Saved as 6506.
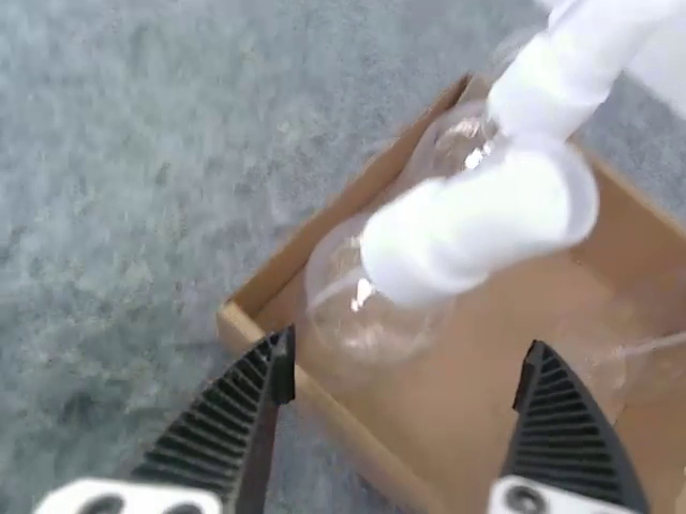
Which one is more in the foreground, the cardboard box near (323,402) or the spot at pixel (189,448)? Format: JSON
{"estimate": "spot at pixel (189,448)"}
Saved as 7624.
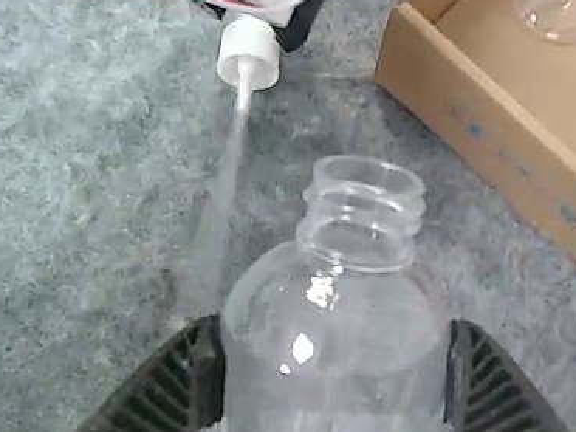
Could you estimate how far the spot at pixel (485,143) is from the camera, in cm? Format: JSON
{"estimate_cm": 25.0}
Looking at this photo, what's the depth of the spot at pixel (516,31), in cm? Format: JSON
{"estimate_cm": 28.9}
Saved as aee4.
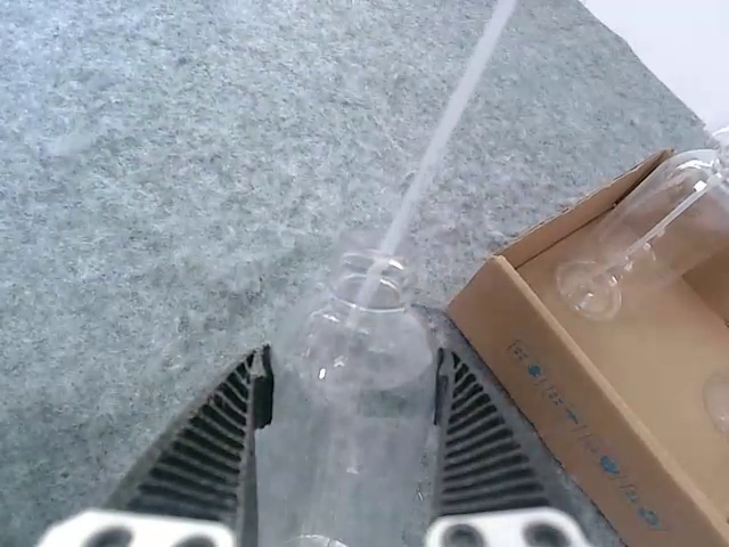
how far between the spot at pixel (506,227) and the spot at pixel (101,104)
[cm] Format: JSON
{"estimate_cm": 22.5}
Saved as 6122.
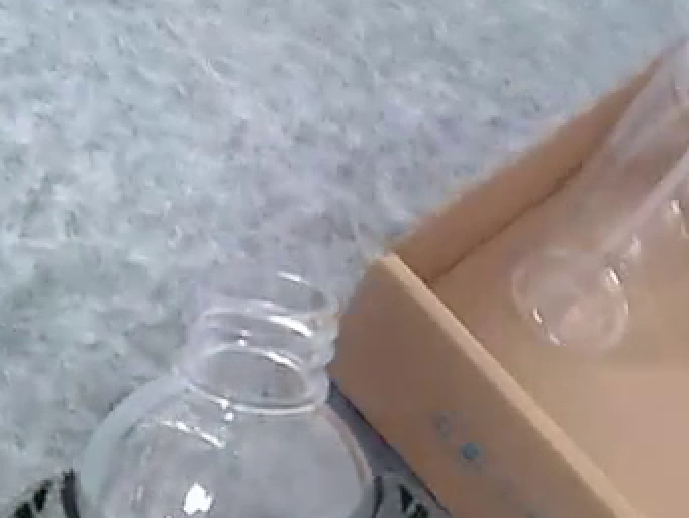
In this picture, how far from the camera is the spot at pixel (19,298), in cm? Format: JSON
{"estimate_cm": 23.7}
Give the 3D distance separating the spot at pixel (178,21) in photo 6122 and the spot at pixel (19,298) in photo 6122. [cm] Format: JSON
{"estimate_cm": 12.1}
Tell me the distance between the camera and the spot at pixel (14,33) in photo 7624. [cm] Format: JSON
{"estimate_cm": 29.1}
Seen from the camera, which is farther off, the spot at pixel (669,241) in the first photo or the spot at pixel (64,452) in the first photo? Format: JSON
{"estimate": "spot at pixel (669,241) in the first photo"}
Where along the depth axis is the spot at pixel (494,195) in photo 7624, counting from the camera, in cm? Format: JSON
{"estimate_cm": 27.1}
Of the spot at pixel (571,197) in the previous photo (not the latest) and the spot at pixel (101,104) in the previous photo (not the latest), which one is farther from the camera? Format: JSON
{"estimate": "spot at pixel (571,197) in the previous photo (not the latest)"}
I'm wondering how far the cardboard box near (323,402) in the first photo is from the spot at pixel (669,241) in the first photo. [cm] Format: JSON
{"estimate_cm": 17.4}
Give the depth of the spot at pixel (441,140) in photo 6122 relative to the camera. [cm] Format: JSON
{"estimate_cm": 31.7}
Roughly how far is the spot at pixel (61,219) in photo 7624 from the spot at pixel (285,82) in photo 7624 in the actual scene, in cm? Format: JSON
{"estimate_cm": 10.1}
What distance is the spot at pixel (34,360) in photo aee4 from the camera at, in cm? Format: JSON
{"estimate_cm": 20.1}
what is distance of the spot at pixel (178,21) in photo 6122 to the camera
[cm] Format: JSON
{"estimate_cm": 31.3}
